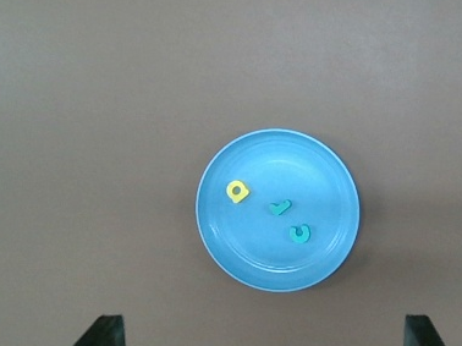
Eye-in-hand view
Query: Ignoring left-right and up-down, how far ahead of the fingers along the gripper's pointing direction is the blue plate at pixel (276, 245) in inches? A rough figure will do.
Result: around 17 inches
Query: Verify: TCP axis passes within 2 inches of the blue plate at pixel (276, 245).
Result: no
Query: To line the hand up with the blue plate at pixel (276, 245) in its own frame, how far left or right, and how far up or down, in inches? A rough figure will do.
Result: left by 1 inch, then down by 4 inches
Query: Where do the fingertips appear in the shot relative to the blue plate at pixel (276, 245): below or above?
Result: below
